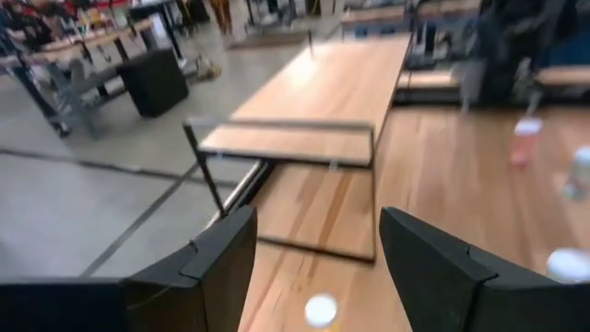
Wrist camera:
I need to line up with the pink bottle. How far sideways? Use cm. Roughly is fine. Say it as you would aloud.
thirty centimetres to the right
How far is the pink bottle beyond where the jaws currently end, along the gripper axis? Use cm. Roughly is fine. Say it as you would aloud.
thirty centimetres
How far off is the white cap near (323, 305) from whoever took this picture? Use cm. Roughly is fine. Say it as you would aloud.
twenty-five centimetres
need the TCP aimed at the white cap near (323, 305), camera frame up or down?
down
